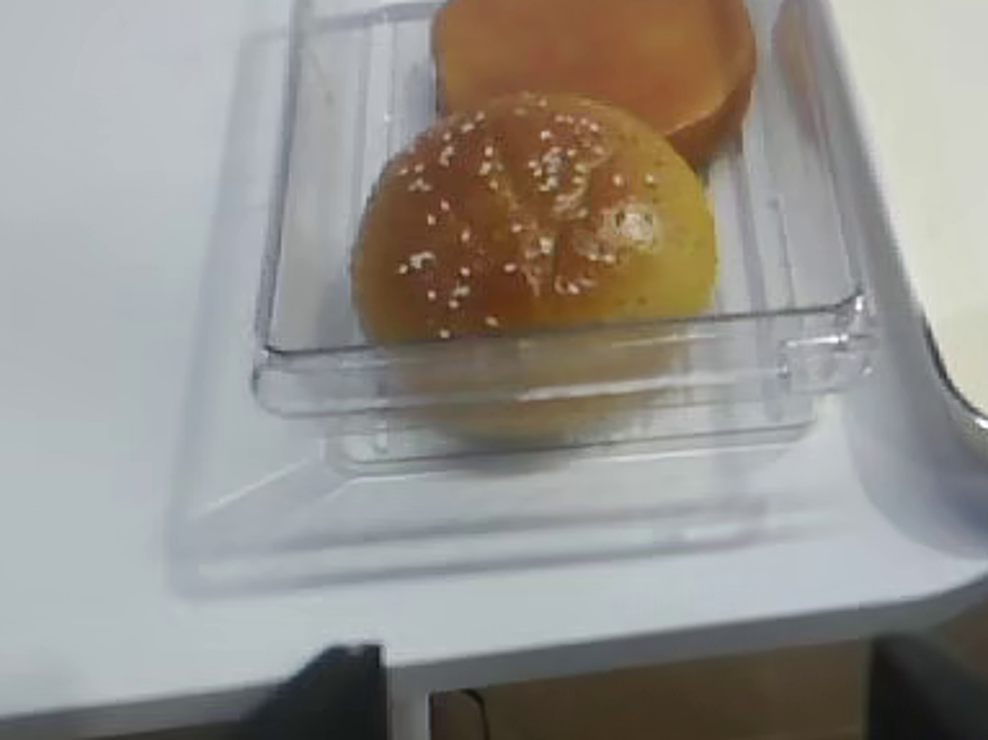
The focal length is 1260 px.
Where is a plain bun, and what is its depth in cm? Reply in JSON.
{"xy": [594, 27], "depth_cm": 35.6}
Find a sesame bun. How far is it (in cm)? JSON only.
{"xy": [537, 217], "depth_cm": 30.0}
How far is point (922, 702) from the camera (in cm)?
10.2
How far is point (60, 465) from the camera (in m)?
0.322
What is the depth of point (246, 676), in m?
0.288
